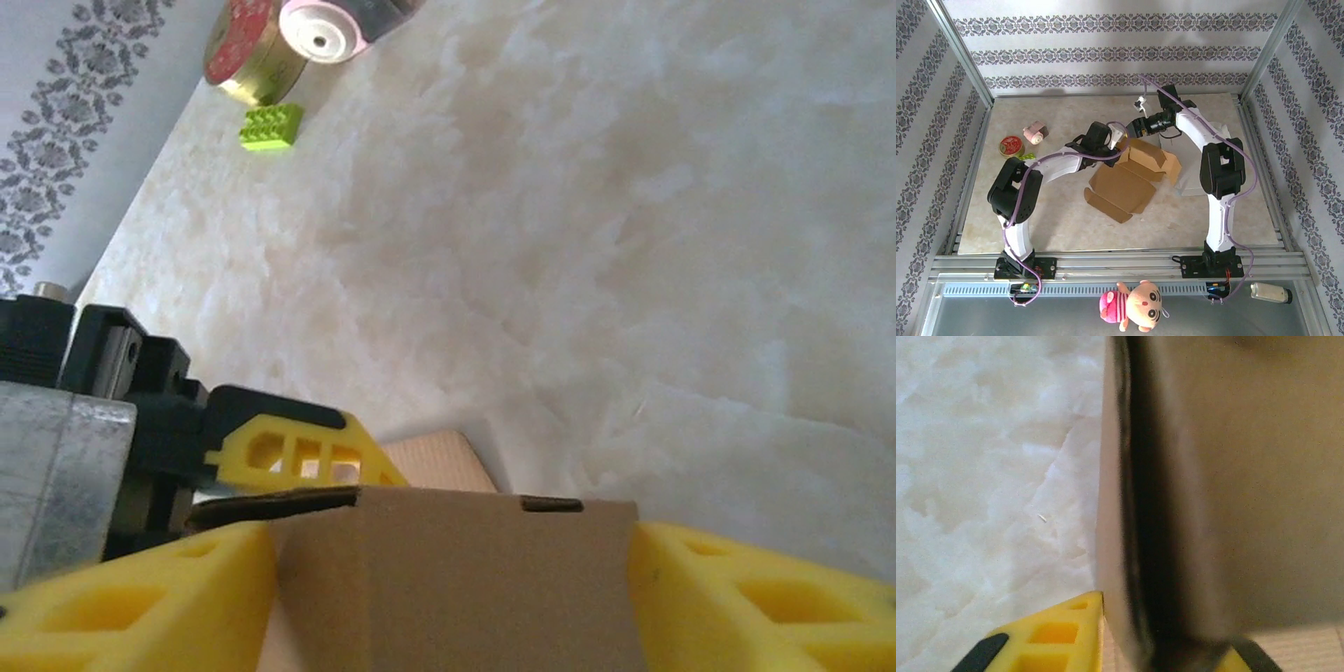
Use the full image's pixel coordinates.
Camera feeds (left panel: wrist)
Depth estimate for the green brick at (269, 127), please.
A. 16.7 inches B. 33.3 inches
A. 16.7 inches
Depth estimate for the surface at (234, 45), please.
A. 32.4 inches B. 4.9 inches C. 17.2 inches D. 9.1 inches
C. 17.2 inches
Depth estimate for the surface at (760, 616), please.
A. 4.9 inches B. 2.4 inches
B. 2.4 inches
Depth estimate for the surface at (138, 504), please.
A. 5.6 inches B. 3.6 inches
A. 5.6 inches
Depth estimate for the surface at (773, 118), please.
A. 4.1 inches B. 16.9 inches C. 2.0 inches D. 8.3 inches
D. 8.3 inches
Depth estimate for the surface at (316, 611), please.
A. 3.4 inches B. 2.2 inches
A. 3.4 inches
